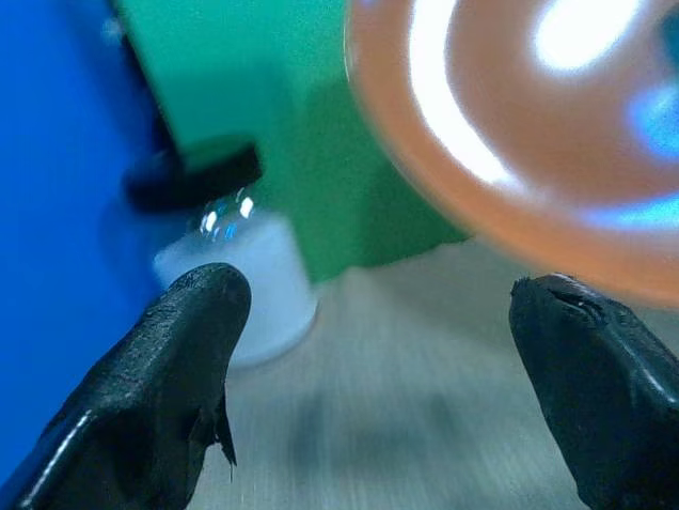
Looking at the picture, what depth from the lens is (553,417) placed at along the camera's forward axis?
0.08 metres

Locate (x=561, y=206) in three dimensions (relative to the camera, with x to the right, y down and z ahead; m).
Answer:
(0.092, -0.020, 0.178)

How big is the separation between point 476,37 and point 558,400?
17.4 centimetres

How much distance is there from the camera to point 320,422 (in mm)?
240

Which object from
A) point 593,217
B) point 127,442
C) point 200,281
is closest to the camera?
point 127,442

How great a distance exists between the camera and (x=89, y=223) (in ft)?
0.84

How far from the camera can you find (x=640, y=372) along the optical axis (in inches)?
2.47

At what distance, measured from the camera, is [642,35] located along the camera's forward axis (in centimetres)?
17.9

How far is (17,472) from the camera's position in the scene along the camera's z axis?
2.14 inches

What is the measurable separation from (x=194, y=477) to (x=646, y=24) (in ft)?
0.75

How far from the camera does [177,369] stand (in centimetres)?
6.8

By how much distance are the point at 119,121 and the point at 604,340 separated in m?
0.34

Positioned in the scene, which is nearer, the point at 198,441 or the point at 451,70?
the point at 198,441

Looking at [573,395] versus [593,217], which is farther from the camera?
[593,217]

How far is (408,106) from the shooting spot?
0.20 metres

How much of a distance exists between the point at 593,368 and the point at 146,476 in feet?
0.23

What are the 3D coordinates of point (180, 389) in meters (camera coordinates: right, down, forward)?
(-0.025, 0.021, 0.069)

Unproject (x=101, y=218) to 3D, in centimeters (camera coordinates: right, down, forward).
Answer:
(-14.6, -2.2, 26.7)

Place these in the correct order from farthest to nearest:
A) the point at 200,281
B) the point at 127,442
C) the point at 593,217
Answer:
the point at 593,217 → the point at 200,281 → the point at 127,442

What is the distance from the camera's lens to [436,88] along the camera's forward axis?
201 millimetres

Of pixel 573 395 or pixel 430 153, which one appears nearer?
pixel 573 395

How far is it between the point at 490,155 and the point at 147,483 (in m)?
0.18

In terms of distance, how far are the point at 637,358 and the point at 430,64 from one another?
172 millimetres
